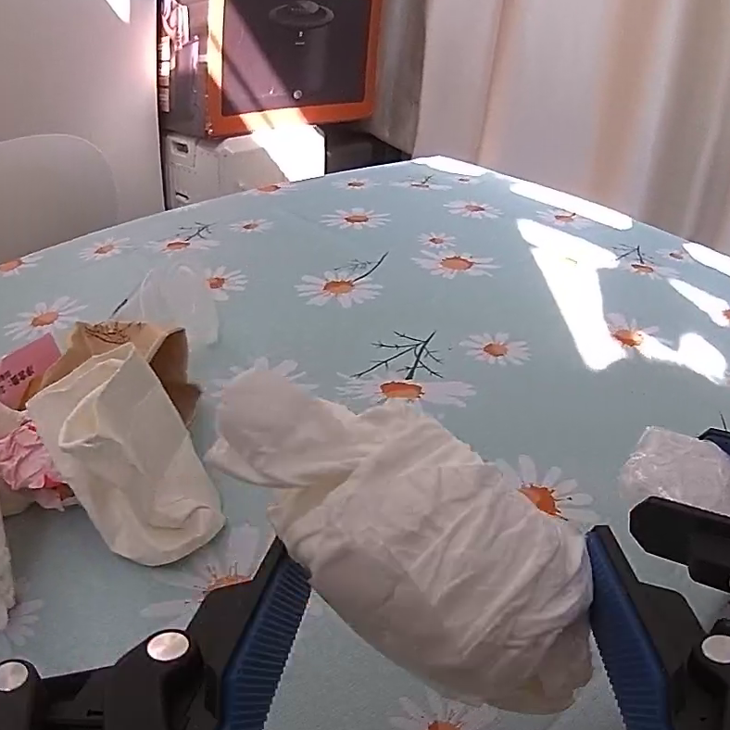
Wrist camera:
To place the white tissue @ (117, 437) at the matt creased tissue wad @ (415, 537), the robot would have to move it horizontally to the right in the image.
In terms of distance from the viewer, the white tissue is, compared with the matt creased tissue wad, farther.
